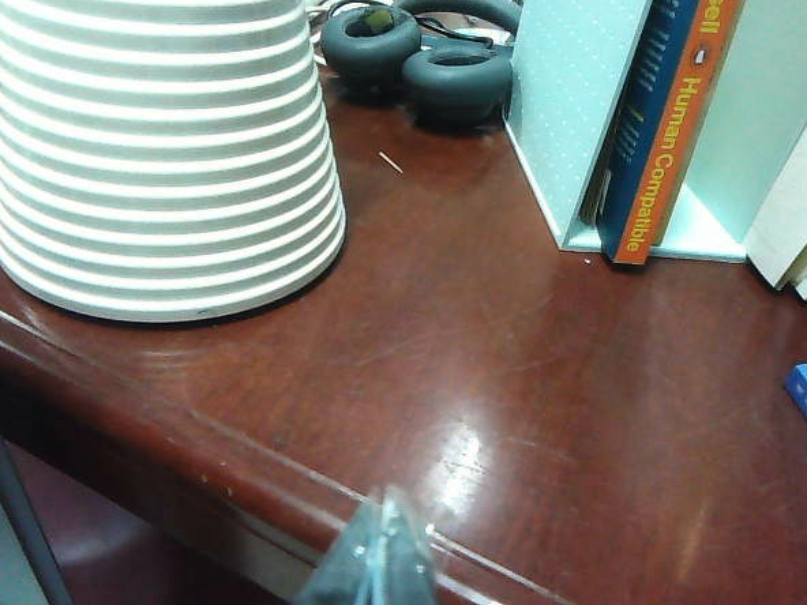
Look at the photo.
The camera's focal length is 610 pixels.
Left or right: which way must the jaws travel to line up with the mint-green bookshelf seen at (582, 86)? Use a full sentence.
From the hand's current position, the mint-green bookshelf seen at (582, 86) is to the right.
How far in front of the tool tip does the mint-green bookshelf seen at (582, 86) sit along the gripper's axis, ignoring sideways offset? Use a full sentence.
Ignoring sideways offset, the mint-green bookshelf seen at (582, 86) is ahead of the fingertips along the tool axis by 29.0 cm.
